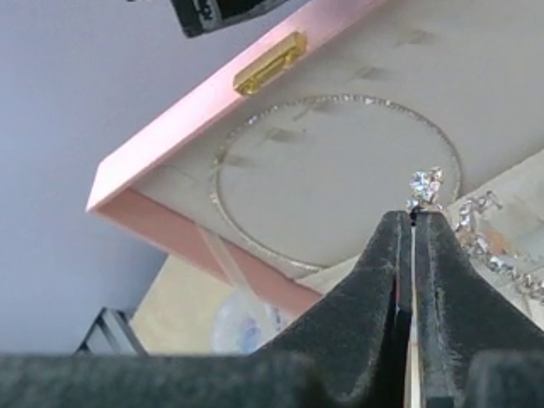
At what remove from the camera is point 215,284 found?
0.659 m

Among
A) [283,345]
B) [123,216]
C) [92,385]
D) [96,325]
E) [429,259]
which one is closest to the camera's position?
[92,385]

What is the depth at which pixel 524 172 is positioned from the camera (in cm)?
31.7

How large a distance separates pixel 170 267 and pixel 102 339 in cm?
10.1

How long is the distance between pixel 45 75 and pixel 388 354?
1.953ft

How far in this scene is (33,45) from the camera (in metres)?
0.616

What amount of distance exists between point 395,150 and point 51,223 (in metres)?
0.446

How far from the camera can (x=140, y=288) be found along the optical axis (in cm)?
76.3

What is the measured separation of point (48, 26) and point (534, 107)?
44.0 cm

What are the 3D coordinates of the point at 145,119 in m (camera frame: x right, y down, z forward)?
(-0.107, -0.075, 0.683)

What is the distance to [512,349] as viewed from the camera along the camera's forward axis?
0.250 ft

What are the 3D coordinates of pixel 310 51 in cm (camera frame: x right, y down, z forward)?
(1.4, -5.2, 25.4)

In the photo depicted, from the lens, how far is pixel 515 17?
10.05 inches

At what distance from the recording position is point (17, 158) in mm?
652

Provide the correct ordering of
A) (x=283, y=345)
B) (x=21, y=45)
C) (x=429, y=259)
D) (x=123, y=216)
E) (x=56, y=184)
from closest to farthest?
(x=283, y=345)
(x=429, y=259)
(x=123, y=216)
(x=21, y=45)
(x=56, y=184)

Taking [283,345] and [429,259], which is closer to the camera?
[283,345]

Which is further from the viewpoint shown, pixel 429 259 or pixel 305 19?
pixel 305 19

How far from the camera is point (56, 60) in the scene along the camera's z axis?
24.77 inches

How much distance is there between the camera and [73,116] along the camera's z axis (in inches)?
25.83

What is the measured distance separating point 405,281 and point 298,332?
2.2cm

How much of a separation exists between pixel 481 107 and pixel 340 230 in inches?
3.85

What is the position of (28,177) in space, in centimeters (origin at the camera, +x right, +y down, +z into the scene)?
(-19.7, -2.4, 66.3)

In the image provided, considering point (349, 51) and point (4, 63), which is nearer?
point (349, 51)
